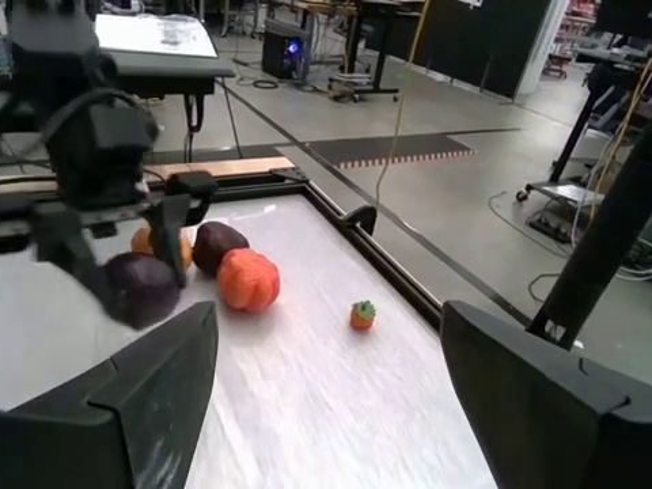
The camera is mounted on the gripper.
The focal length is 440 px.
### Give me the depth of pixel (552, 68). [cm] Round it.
569

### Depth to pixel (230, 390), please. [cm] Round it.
44

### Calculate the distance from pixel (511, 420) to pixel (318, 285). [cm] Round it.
54

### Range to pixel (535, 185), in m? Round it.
3.08

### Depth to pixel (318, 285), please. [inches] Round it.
25

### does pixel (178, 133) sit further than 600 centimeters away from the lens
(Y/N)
N

